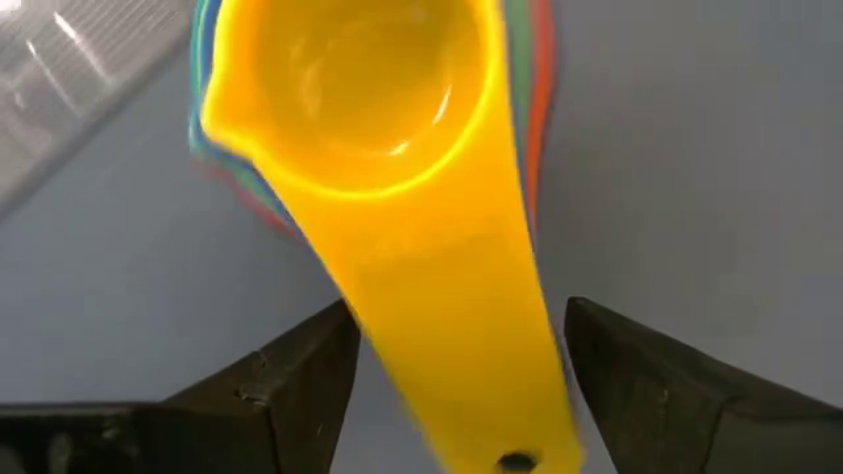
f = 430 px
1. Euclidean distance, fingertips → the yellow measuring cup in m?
0.05 m
